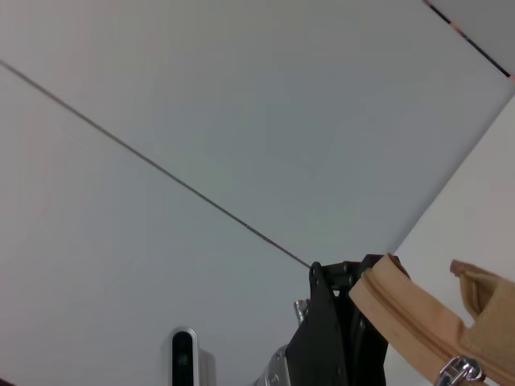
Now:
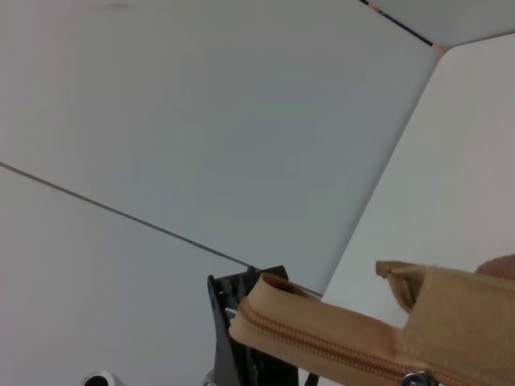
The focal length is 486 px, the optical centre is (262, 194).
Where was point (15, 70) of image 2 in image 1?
[119, 39]
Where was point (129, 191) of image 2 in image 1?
[199, 167]
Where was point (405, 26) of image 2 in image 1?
[489, 54]
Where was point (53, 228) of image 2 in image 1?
[126, 188]
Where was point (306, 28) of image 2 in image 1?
[391, 41]
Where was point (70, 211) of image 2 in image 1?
[144, 175]
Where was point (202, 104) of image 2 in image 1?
[280, 97]
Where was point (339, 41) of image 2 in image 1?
[421, 58]
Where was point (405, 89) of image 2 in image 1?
[477, 115]
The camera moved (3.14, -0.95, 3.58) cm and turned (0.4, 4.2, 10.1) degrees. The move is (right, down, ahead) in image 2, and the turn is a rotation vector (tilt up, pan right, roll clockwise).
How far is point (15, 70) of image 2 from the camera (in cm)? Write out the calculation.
Match in image 1: (119, 39)
Lens distortion: small
Corrected for the turn = (119, 39) rotated by (-0.4, -4.2, -10.1) degrees = (54, 70)
Shift in x = 54 - 15 = 39 px
Pixels from centre = 54 - 262 = -208 px
Depth = (focal length × move right - pixels from centre × move ahead) / shift = (486 × 3.14 - (-208) × 3.58) / 39 = (1526.04 - (-744.64)) / 39 = 2270.68 / 39 = 58.2 cm
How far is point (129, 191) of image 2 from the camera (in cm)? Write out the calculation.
Match in image 1: (199, 167)
Lens distortion: small
Corrected for the turn = (199, 167) rotated by (-0.4, -4.2, -10.1) degrees = (159, 185)
Shift in x = 159 - 129 = 30 px
Pixels from centre = 159 - 262 = -103 px
Depth = (focal length × move right - pixels from centre × move ahead) / shift = (486 × 3.14 - (-103) × 3.58) / 30 = (1526.04 - (-368.74)) / 30 = 1894.78 / 30 = 63.2 cm
